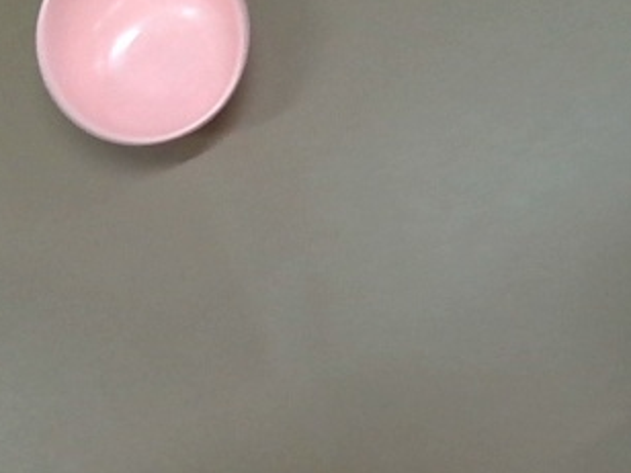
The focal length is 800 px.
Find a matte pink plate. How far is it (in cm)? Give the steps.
Location: (144, 25)
Edge pixels: (37, 35), (246, 35)
Size in pixels = 246 - 37 = 209 px
True size ≈ 13.5 cm
Distance = focal length × true size / size in pixels = 800 × 13.5 / 209 = 51.7 cm
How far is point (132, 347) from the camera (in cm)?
56.2
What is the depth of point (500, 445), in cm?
54.4
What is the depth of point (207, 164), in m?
0.550
